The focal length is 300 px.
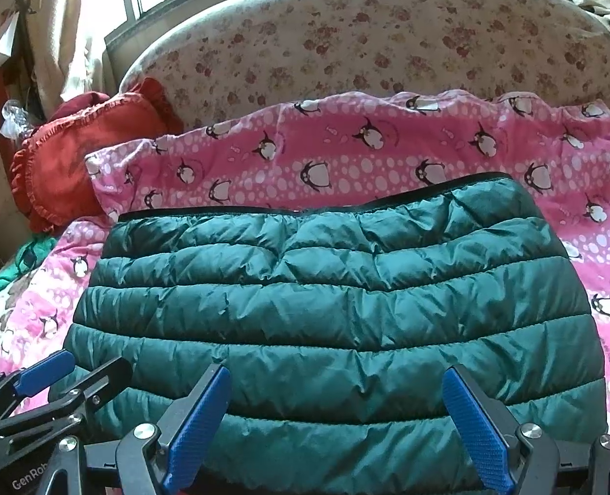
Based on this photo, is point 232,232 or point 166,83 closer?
point 232,232

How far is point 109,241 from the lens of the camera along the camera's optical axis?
0.966ft

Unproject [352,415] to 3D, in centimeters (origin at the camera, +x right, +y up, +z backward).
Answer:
(2.3, -8.5, -13.5)

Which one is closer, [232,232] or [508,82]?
[232,232]

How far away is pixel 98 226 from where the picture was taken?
1.699 feet

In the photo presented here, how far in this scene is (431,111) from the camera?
398 mm

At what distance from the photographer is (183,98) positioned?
599mm

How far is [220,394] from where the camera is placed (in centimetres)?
10.3

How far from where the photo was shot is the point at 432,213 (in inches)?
8.83

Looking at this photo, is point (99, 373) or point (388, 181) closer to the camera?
point (99, 373)

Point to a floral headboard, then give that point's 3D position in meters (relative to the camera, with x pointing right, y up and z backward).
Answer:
[379,48], at (0.120, 0.360, -0.443)

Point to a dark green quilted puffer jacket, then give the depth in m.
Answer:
(335, 322), 0.167 m

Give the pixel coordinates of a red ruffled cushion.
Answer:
(80, 155)

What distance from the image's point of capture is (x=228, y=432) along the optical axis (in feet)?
0.440

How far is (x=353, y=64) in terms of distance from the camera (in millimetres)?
465

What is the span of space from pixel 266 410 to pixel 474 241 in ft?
0.574

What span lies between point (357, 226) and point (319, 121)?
0.314m

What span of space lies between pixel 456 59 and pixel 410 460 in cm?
57.3

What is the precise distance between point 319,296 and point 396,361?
5.9 centimetres

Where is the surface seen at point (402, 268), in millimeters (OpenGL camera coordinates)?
(65, -13, -196)
